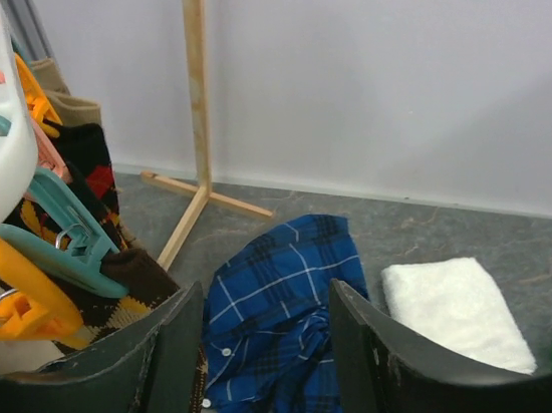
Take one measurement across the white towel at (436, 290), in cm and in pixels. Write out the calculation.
Physical span: about 23.3 cm
Opposite edges: (389, 267), (520, 333)
Span in the image = sqrt((520 - 389)^2 + (333 - 267)^2) = 147 px
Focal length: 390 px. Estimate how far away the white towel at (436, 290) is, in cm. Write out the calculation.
Depth = focal length * physical span / span in the image = 390 * 23.3 / 147 = 61.8 cm
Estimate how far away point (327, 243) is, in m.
0.629
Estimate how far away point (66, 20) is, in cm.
58.0
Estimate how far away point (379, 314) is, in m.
0.110
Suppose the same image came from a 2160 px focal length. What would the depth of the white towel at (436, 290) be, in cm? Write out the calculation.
Depth = focal length * physical span / span in the image = 2160 * 23.3 / 147 = 342.4 cm
